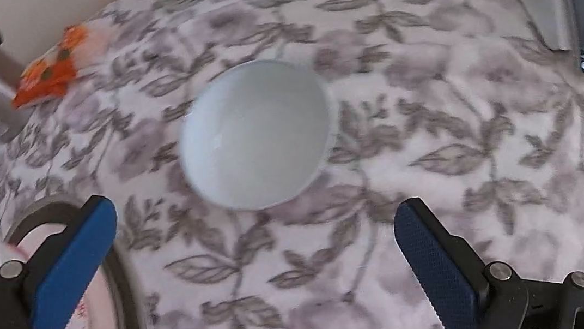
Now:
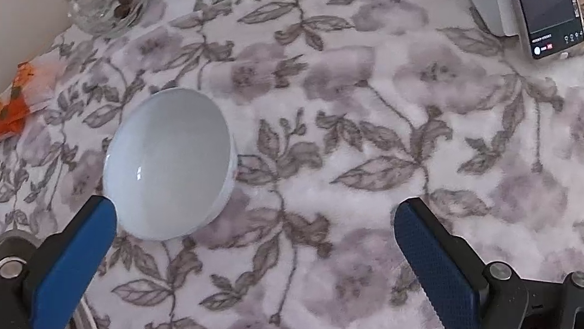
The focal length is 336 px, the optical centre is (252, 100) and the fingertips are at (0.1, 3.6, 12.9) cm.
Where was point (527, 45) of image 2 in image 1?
[577, 60]
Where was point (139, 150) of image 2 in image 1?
[220, 117]
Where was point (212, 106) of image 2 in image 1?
[310, 81]
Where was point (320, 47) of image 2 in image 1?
[398, 39]
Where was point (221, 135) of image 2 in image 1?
[318, 109]
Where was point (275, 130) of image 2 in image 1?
[357, 112]
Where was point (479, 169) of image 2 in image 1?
[535, 163]
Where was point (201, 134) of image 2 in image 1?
[292, 107]
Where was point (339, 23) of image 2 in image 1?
[416, 20]
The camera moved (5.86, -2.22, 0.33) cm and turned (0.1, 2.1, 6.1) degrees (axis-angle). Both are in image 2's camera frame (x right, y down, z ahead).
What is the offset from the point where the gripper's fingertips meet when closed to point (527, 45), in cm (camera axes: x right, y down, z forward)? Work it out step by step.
Match in image 1: (577, 60)
Lens distortion: too large to triangulate
Estimated depth ≈ 19.2 cm
Right of the camera ≈ 21.3 cm
Down from the camera ≈ -4.2 cm
Offset = (right, down, depth) - fingertips = (21.3, -4.2, 19.2) - (0.1, 3.6, 12.9) = (21.2, -7.8, 6.3) cm
Would closing now pinch that exact spot? no
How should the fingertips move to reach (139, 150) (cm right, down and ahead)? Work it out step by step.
Match in image 1: (220, 117)
Lens distortion: too large to triangulate
Estimated depth ≈ 26.5 cm
Right of the camera ≈ -9.3 cm
Down from the camera ≈ 4.2 cm
Offset = (right, down, depth) - fingertips = (-9.3, 4.2, 26.5) - (0.1, 3.6, 12.9) = (-9.4, 0.6, 13.6) cm
Would closing now pinch that exact spot? no
